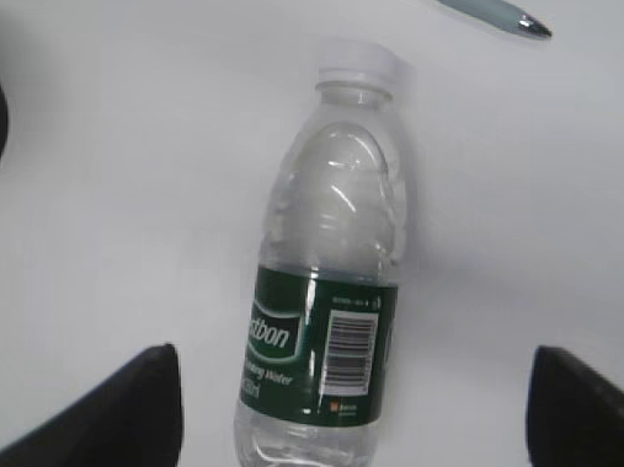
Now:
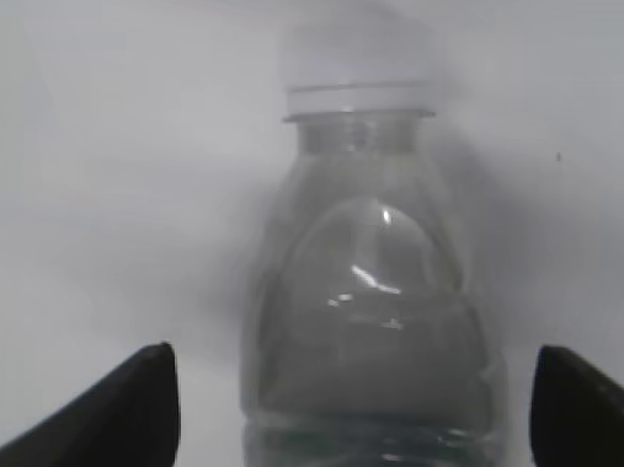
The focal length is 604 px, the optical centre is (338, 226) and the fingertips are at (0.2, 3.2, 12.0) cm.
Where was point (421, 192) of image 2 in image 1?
[377, 129]
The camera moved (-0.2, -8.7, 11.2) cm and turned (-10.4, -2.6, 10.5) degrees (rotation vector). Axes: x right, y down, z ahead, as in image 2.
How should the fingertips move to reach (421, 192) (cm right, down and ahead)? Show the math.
Same point in image 1: (377, 129)
Lens distortion: small
With the camera's turn undone = (377, 129) rotated by (10.4, 2.6, -10.5) degrees = (377, 3)
Disparity in y = 3 - 192 = -189 px
Pixels from centre = 3 - 226 = -223 px
Depth = (focal length · move down - pixels from centre · move ahead) / disparity = (604 · (-8.7) - (-223) · 11.2) / (-189) = (-5254.8 - (-2497.6)) / (-189) = -2757.2 / (-189) = 14.6 cm
Right of the camera = (x - centre x) · depth / focal length = (421 - 338) · 14.6 / 604 = 2.0 cm
Down from the camera = (y - centre y) · depth / focal length = (192 - 226) · 14.6 / 604 = -0.8 cm
From the fingertips = (right, down, depth) - fingertips = (2.0, -0.8, 14.6) - (0.2, 3.2, 12.0) = (1.8, -4.0, 2.6) cm
If I closed now, would that point be between the fingertips? no
